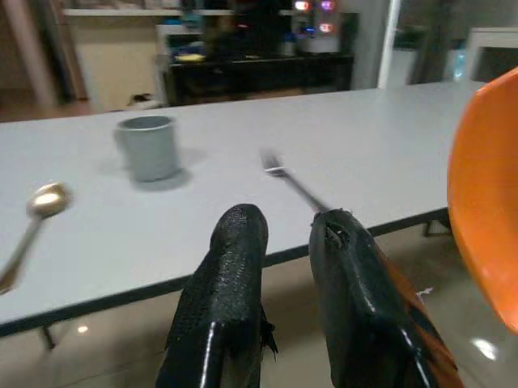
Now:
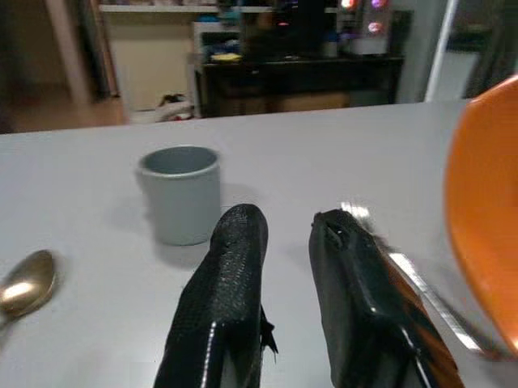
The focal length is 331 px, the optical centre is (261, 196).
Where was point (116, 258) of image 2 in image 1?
[105, 191]
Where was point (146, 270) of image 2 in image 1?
[128, 196]
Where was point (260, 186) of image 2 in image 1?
[214, 147]
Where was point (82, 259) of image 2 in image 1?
[80, 193]
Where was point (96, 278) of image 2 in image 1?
[93, 202]
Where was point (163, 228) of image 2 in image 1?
[139, 169]
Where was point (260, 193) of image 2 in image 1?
[214, 151]
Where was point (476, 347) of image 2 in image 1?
hidden
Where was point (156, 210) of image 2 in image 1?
[134, 155]
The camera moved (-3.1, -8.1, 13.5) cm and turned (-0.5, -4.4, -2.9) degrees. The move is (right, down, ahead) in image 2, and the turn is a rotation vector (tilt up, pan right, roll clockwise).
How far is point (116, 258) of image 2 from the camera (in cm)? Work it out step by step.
In image 1: (105, 191)
Lens distortion: small
With the camera's turn undone = (105, 191) rotated by (0.5, 4.4, 2.9) degrees = (135, 181)
Shift in y = 181 − 258 = -77 px
Pixels from centre = 181 − 196 = -15 px
Depth = (focal length × move down − pixels from centre × move ahead) ÷ shift = (331 × (-8.1) − (-15) × 13.5) ÷ (-77) = (-2681.1 − (-202.5)) ÷ (-77) = -2478.6 ÷ (-77) = 32.2 cm
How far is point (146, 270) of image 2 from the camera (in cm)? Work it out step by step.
In image 1: (128, 196)
Lens distortion: small
With the camera's turn undone = (128, 196) rotated by (0.5, 4.4, 2.9) degrees = (157, 187)
Shift in y = 187 − 270 = -83 px
Pixels from centre = 187 − 196 = -9 px
Depth = (focal length × move down − pixels from centre × move ahead) ÷ shift = (331 × (-8.1) − (-9) × 13.5) ÷ (-83) = (-2681.1 − (-121.5)) ÷ (-83) = -2559.6 ÷ (-83) = 30.8 cm
